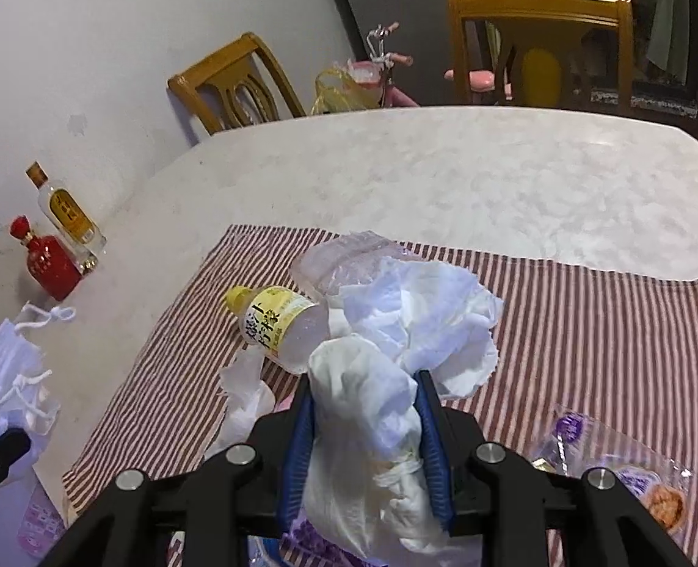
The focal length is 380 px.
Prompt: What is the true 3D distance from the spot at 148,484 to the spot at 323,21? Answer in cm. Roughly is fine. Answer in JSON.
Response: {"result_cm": 188}

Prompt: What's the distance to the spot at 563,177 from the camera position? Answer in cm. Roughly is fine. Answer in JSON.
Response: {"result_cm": 40}

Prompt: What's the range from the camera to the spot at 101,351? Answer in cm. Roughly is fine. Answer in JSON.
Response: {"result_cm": 46}

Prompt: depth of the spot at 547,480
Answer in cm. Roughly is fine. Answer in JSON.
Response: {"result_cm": 7}

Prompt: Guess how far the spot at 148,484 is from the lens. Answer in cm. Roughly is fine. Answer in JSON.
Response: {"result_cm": 6}

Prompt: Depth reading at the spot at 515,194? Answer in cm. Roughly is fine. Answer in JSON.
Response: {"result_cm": 41}

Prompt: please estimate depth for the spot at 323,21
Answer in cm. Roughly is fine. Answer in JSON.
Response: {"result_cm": 144}

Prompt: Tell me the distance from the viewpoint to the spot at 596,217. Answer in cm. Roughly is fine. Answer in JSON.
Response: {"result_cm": 35}

